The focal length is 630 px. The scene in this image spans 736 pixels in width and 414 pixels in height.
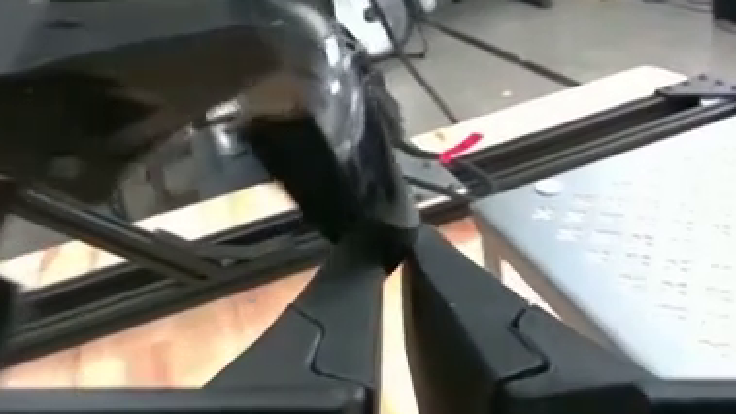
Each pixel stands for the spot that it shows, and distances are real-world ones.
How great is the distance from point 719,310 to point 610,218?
0.054 meters

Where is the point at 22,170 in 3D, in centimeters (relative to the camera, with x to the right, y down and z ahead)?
(-7.2, -0.8, 12.8)

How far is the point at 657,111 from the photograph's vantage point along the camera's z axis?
2.014ft

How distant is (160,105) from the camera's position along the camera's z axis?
11.7 cm

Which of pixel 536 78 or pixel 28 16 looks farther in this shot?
pixel 536 78

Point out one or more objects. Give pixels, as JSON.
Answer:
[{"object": "small glossy black mini plate", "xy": [315, 138]}]

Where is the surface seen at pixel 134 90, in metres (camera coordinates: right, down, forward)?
(-0.043, -0.022, 0.113)

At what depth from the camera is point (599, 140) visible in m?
0.584

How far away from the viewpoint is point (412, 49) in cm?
386.5

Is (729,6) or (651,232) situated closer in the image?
(651,232)

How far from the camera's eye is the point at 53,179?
133 mm

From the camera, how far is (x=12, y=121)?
11.9cm

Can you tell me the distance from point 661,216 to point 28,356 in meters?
0.456

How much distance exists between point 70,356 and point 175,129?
41.8 cm

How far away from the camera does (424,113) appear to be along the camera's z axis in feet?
9.608

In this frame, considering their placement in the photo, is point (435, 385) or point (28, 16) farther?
point (28, 16)

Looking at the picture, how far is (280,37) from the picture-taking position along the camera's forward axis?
99 millimetres

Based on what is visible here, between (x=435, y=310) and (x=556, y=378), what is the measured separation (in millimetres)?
22
